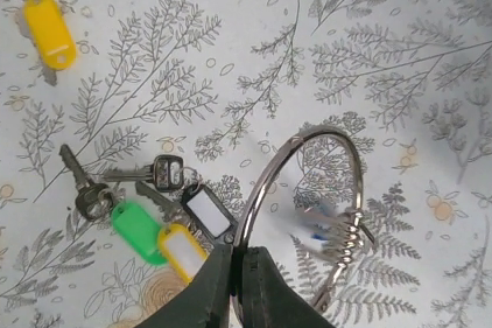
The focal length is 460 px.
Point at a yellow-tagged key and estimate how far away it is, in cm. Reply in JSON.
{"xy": [42, 15], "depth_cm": 28.5}
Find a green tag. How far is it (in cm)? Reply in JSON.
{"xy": [133, 223], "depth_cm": 29.4}
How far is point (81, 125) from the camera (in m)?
0.294
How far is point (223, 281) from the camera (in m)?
0.108
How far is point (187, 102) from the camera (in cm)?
29.9
